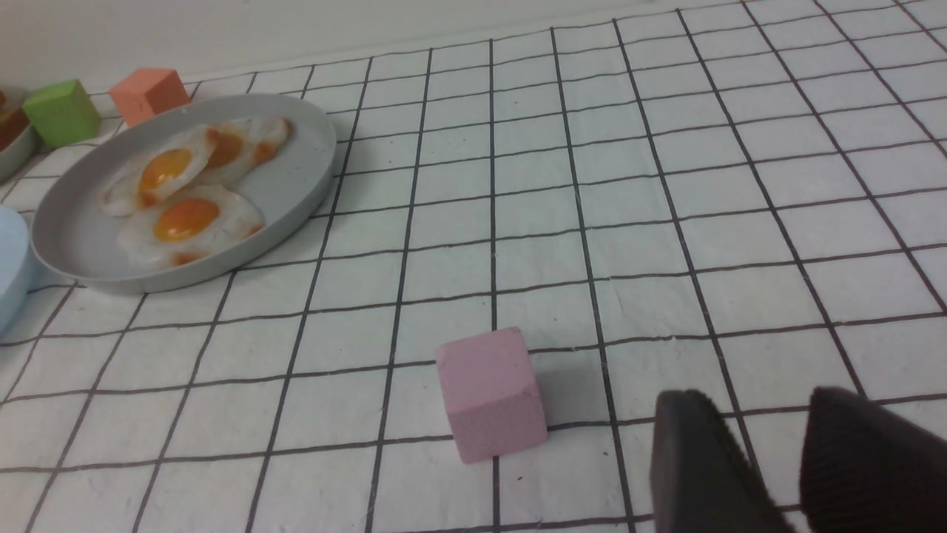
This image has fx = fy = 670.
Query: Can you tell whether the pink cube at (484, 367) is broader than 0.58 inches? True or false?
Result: True
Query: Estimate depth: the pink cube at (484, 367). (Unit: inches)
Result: 9.9
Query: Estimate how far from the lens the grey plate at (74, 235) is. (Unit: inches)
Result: 16.1
